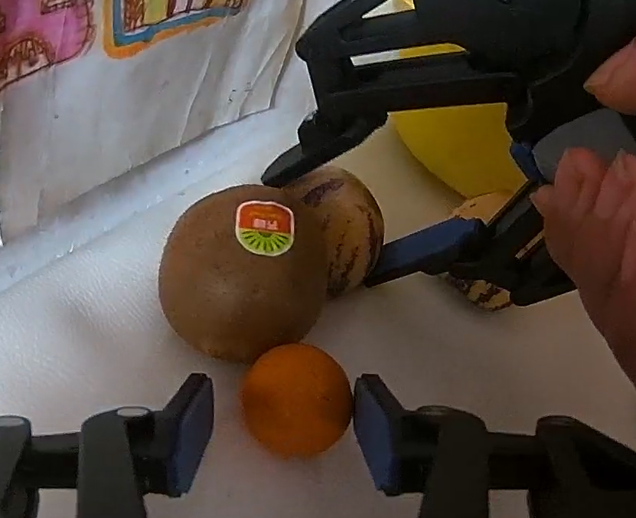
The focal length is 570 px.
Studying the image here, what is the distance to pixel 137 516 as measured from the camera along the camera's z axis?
0.217 feet

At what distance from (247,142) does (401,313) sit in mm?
118

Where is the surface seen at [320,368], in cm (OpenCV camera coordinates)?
(0.1, 3.0, 15.6)

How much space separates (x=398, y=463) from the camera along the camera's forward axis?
9.9 cm

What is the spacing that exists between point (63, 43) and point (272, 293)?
94 mm

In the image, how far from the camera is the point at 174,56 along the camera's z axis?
0.612 ft

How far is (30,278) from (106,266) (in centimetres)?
2.9

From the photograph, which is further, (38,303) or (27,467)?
(38,303)

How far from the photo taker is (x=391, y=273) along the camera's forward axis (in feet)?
0.741

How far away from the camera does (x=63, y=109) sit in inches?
5.87

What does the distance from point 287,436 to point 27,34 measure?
128 mm

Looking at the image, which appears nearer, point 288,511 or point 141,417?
point 141,417

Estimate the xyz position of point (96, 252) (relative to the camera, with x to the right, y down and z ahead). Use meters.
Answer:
(-0.083, -0.002, 0.201)

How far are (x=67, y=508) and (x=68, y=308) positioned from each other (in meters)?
0.073

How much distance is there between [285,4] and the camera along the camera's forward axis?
24.0cm

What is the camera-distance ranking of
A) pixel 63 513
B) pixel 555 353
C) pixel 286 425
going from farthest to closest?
pixel 555 353 → pixel 286 425 → pixel 63 513

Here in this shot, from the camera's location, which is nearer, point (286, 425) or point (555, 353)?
point (286, 425)

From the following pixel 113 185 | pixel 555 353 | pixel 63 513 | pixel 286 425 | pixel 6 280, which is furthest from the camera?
pixel 555 353

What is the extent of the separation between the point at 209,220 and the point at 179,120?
0.062m

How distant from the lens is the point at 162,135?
208 millimetres

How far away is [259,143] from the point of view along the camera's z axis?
0.967 feet

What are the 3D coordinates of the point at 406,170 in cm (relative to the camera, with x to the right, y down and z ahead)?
(5.4, -5.3, 33.7)

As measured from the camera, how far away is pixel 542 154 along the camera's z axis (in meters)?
0.144
